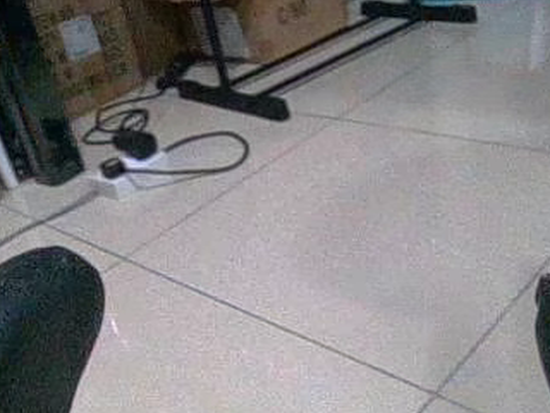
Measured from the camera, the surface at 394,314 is 34.8 in away.
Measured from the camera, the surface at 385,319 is 34.6 in away.
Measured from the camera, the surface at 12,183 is 55.9 in away.
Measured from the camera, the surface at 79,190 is 53.4 in away.
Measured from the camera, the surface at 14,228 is 50.3 in away.
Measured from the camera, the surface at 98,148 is 59.9 in away.
